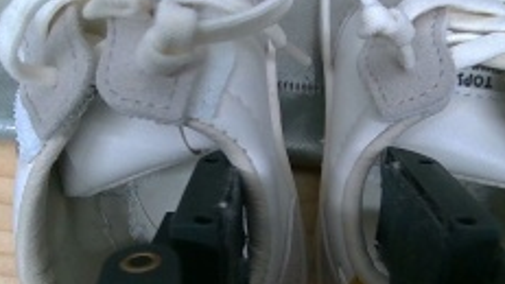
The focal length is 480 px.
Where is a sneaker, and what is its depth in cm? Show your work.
Location: (138, 33)
Edge pixels: (21, 153), (281, 140)
Apparent span = sqrt((281 - 21)^2 + (153 - 140)^2) = 260 px
Real span: about 5.5 cm
Depth = focal length * real span / apparent span = 480 * 5.5 / 260 = 10.2 cm
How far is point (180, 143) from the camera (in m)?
0.104
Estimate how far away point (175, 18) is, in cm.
9.1
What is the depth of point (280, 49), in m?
0.170
